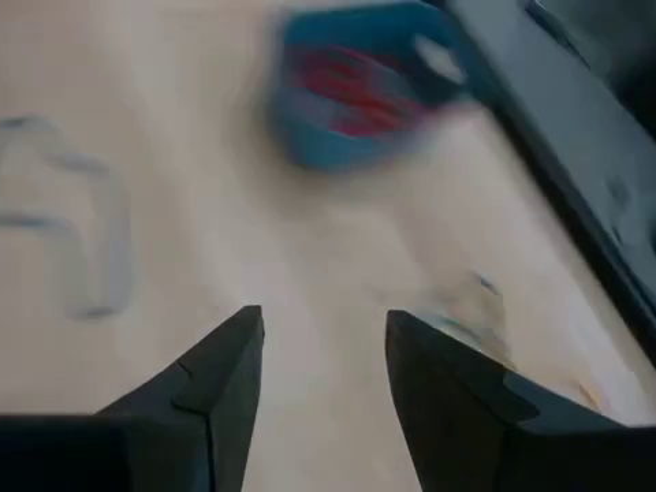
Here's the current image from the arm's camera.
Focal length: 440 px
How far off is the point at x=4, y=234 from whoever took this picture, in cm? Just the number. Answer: 23.6
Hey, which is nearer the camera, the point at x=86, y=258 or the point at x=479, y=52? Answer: point at x=86, y=258
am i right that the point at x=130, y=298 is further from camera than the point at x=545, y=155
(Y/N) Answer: N.
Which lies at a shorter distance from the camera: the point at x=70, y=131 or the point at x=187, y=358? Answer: point at x=187, y=358
